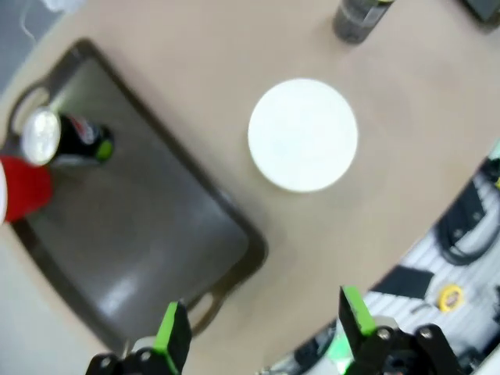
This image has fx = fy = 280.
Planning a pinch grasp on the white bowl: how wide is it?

115 millimeters

